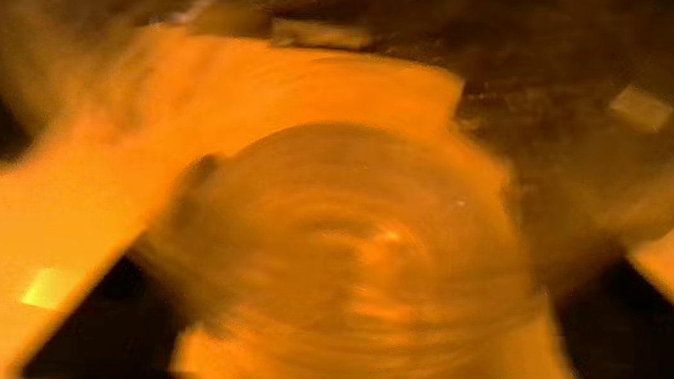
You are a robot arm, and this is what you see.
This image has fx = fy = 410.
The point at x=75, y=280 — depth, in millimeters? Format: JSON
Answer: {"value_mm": 147}
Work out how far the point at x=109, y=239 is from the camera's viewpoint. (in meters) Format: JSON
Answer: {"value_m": 0.156}
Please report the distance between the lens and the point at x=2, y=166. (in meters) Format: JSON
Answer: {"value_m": 0.165}
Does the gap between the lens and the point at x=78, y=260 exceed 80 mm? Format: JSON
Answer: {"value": true}
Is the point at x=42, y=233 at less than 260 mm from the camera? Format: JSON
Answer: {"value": true}
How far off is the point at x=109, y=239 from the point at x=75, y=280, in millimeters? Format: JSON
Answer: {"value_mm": 19}
